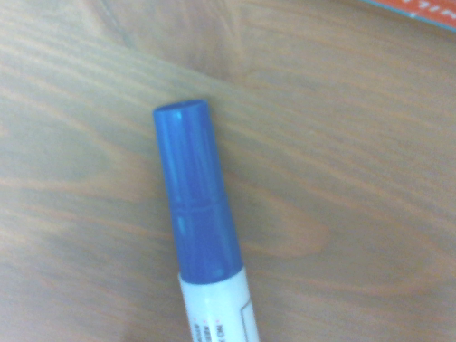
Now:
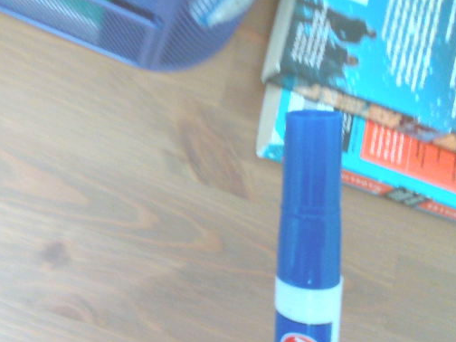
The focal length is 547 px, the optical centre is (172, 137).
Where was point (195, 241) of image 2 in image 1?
[106, 174]
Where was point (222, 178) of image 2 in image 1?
[169, 31]
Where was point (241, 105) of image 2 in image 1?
out of view
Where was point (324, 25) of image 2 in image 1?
out of view
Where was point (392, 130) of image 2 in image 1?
out of view
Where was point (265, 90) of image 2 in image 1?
out of view
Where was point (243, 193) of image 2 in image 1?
[223, 66]
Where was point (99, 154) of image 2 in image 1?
out of view
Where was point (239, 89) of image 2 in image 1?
out of view
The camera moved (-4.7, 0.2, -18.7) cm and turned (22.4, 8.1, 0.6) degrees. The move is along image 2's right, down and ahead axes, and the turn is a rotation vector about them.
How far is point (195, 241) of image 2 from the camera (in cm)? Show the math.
Match in image 1: (106, 174)
Lens distortion: small
With the camera's turn undone = (106, 174) rotated by (-22.4, -8.1, -0.6) degrees = (14, 414)
Shift in x = 14 − 195 = -181 px
Pixels from centre = 14 − 172 = -158 px
Depth = (focal length × move right − pixels from centre × move ahead) / shift = (547 × (-4.7) − (-158) × (-18.7)) / (-181) = (-2570.9 − 2954.6) / (-181) = -5525.5 / (-181) = 30.5 cm
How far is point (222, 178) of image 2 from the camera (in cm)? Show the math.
Match in image 1: (169, 31)
Lens distortion: small
With the camera's turn undone = (169, 31) rotated by (-22.4, -8.1, -0.6) degrees = (90, 248)
Shift in x = 90 − 222 = -132 px
Pixels from centre = 90 − 172 = -82 px
Depth = (focal length × move right − pixels from centre × move ahead) / shift = (547 × (-4.7) − (-82) × (-18.7)) / (-132) = (-2570.9 − 1533.4) / (-132) = -4104.3 / (-132) = 31.1 cm
